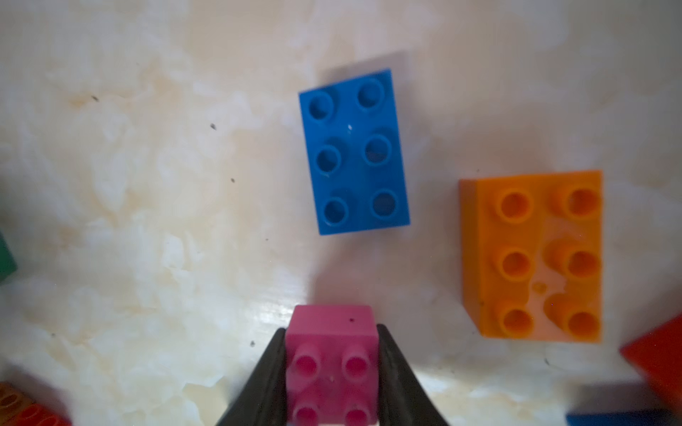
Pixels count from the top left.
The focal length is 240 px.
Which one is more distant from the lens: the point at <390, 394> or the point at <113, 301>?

the point at <113, 301>

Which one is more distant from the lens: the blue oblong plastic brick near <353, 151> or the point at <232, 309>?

the point at <232, 309>

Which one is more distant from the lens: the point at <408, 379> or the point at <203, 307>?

the point at <203, 307>

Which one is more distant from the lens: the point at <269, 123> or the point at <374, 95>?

the point at <269, 123>

